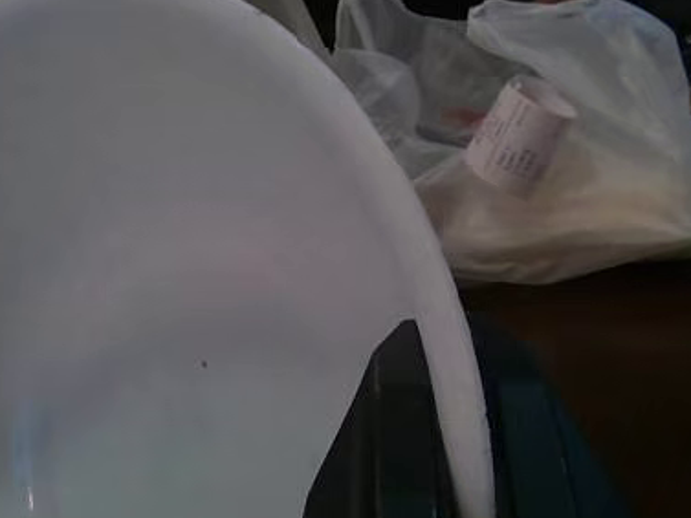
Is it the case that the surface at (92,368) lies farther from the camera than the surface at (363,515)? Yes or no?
Yes
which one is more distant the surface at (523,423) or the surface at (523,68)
surface at (523,68)
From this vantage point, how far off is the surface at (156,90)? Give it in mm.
113
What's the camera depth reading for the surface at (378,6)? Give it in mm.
485
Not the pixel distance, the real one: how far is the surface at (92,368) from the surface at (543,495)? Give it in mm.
101
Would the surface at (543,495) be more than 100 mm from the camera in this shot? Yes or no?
No
